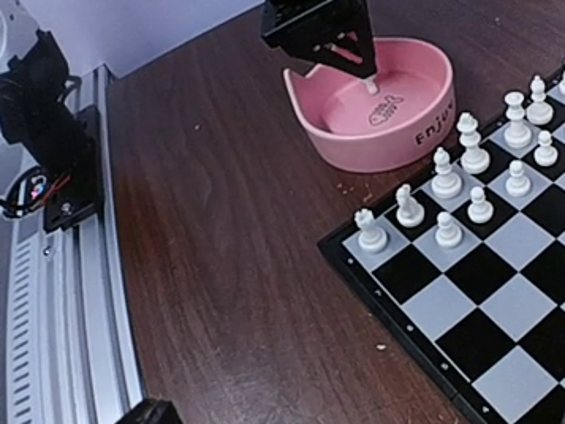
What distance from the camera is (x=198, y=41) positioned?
0.664m

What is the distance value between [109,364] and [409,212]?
239 mm

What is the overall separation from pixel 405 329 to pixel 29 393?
0.963 feet

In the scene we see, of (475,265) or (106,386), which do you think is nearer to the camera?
(475,265)

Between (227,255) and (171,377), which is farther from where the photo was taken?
(227,255)

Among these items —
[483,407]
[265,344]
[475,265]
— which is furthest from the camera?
[265,344]

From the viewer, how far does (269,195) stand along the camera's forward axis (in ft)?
1.405

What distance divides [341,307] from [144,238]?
0.642ft

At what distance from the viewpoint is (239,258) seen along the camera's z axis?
0.396 m

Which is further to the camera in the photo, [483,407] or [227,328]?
[227,328]

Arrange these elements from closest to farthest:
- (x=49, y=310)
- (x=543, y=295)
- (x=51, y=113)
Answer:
(x=543, y=295) < (x=49, y=310) < (x=51, y=113)

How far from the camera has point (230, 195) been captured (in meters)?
0.444

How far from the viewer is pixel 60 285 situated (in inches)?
17.36

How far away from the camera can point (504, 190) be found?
324 millimetres

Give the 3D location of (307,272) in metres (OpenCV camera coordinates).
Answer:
(0.017, 0.041, 0.365)

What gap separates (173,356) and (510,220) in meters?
0.239

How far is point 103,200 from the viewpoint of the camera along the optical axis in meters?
0.506

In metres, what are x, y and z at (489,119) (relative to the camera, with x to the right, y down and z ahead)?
(0.160, -0.070, 0.389)

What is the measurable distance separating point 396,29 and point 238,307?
12.96 inches

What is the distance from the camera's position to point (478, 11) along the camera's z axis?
19.26 inches

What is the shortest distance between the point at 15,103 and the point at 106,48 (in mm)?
294

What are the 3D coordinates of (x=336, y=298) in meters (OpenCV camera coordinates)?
(0.034, 0.056, 0.342)

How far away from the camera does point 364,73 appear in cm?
41.0
